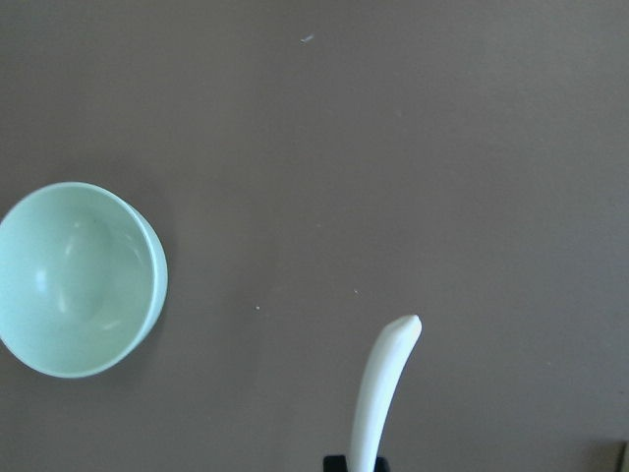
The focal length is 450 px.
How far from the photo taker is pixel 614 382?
309mm

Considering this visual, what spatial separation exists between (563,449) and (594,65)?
27.0 cm

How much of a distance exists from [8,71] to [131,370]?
283 millimetres

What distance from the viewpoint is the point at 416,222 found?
33.6cm

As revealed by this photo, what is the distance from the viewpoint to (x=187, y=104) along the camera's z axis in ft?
1.212

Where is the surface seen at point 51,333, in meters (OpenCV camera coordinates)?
(-0.204, 0.077, 0.351)

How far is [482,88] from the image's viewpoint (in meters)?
0.333

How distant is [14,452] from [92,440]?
0.074m

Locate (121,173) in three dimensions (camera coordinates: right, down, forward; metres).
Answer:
(-0.161, -0.050, 0.376)

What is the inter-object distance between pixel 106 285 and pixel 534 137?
34.6 centimetres

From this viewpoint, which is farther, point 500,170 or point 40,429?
point 40,429

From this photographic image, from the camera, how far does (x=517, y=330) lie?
0.321 metres

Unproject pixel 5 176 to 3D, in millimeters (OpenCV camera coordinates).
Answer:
(-270, -50, 393)

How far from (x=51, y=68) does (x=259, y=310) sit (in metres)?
0.277

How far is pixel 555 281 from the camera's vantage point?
31.9cm

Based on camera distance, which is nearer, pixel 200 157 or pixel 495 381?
pixel 495 381

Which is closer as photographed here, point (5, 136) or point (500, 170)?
point (500, 170)

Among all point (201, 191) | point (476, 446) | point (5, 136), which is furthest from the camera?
point (5, 136)

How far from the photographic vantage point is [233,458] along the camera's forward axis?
347 mm

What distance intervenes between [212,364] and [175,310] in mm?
52

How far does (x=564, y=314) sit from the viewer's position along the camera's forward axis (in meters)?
0.316

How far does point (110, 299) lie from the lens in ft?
1.199

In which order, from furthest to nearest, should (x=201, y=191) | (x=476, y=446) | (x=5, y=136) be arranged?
1. (x=5, y=136)
2. (x=201, y=191)
3. (x=476, y=446)
